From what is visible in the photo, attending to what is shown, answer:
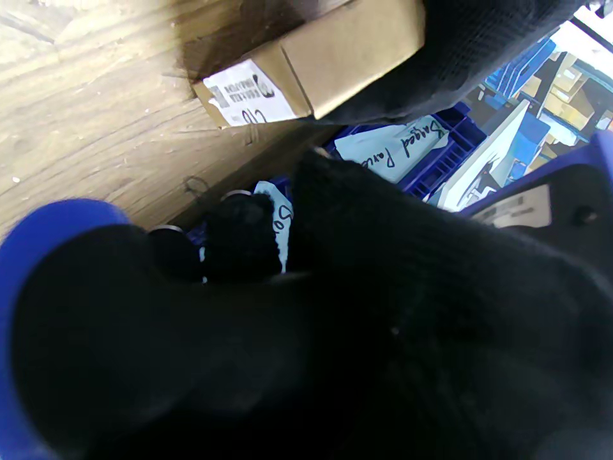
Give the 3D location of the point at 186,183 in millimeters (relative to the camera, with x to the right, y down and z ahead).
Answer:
(-100, -39, 288)

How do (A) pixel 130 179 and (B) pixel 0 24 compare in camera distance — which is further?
(A) pixel 130 179

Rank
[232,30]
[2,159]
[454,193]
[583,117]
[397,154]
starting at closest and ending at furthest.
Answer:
[2,159]
[232,30]
[397,154]
[454,193]
[583,117]

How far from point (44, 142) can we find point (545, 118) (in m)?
1.199

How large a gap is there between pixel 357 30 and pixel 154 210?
0.691ft

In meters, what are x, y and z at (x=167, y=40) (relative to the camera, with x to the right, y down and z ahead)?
(-0.073, -0.099, 0.179)

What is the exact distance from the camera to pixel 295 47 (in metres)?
0.142

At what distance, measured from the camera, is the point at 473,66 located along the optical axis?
168 mm

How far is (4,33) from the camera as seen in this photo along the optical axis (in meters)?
0.125

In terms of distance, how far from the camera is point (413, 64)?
0.174 m

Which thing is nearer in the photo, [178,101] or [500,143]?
[178,101]

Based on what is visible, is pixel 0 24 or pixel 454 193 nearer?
pixel 0 24

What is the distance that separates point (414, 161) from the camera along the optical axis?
44.3 centimetres

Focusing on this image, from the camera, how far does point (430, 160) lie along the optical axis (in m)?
0.440

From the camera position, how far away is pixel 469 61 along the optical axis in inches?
6.57

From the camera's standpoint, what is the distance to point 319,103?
0.152 meters

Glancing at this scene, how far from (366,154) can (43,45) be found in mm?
357

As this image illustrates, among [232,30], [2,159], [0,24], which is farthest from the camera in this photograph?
[232,30]

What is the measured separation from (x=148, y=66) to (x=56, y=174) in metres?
0.078

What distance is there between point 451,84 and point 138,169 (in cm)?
19.7

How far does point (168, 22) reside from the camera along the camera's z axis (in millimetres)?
172

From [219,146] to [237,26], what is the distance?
0.098 metres

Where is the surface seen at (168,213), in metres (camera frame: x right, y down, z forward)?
(-0.120, -0.015, 0.301)
